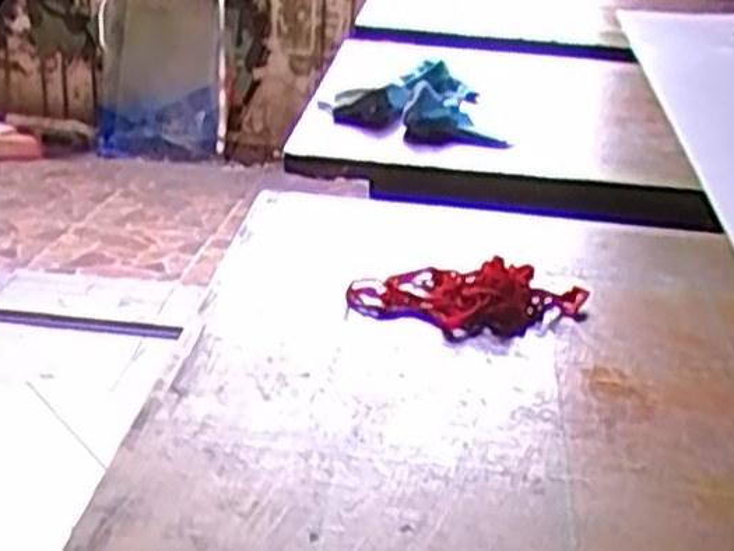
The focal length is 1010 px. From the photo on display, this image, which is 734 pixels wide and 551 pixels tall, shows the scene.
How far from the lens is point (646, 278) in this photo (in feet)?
2.055

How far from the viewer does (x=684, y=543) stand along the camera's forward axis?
406 mm

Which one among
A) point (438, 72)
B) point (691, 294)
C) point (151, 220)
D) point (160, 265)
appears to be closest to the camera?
point (691, 294)

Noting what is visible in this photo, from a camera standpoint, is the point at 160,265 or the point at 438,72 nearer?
the point at 438,72

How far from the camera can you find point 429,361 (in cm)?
52.8

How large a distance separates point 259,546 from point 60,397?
5.815 feet

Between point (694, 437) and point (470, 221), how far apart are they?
0.927 feet

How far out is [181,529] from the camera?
40.4 cm

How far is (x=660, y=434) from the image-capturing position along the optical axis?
47.5cm

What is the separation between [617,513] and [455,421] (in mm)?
94

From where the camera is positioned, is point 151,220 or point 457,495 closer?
point 457,495

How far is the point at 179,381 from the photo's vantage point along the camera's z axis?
0.496 metres

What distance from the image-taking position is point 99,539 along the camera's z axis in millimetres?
397

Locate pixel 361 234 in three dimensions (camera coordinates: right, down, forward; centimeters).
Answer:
(-0.4, -3.1, 76.6)

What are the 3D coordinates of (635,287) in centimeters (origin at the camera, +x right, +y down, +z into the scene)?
(16.6, 0.7, 61.6)

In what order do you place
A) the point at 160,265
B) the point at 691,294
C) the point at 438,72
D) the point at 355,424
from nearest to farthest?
the point at 355,424 < the point at 691,294 < the point at 438,72 < the point at 160,265

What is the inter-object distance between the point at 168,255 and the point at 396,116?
1852mm

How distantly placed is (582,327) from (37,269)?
2209mm

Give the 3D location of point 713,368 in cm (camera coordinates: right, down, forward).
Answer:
(18.7, 5.0, 53.6)

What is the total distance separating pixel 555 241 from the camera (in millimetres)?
688

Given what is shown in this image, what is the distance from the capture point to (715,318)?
0.587 meters

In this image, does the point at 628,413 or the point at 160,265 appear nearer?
the point at 628,413

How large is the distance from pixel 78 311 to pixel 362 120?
163.0 centimetres
